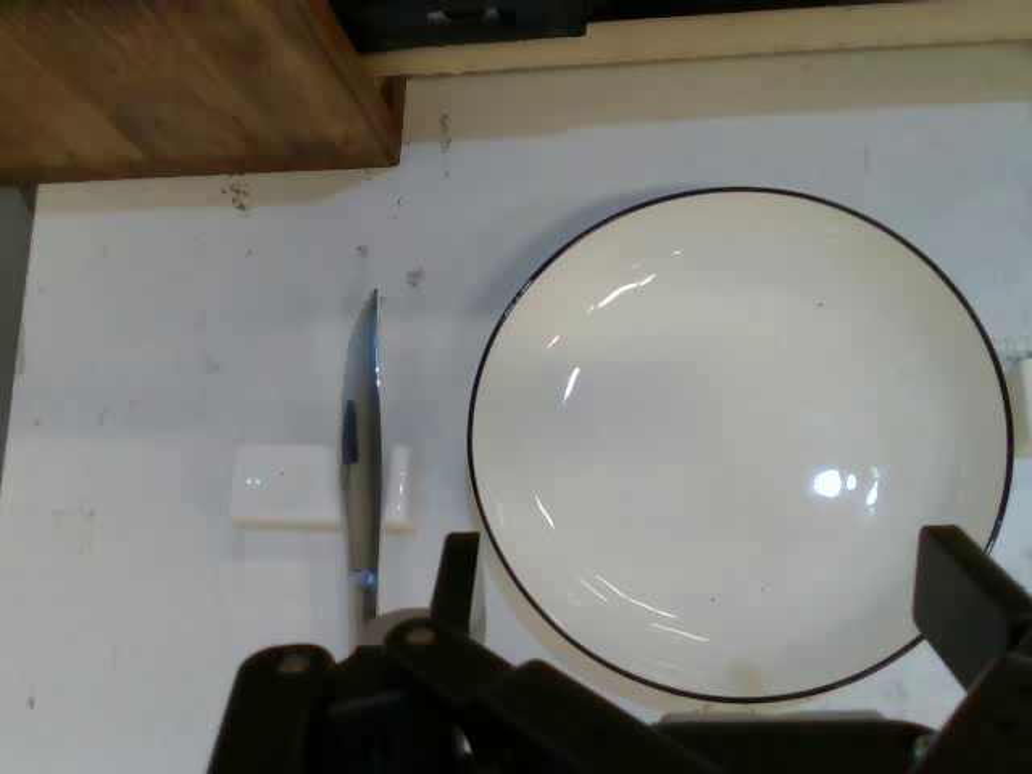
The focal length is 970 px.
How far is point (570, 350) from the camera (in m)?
0.38
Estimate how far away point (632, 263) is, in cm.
37.5
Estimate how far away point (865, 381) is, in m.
0.36
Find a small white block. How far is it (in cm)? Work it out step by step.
Location: (291, 489)
Endpoints: (233, 486), (339, 489)
Size in pixels = √((339 - 233)² + (489 - 486)²) = 106 px
True size ≈ 4.3 cm
Distance from the camera = focal length × true size / size in pixels = 970 × 4.3 / 106 = 39.3 cm
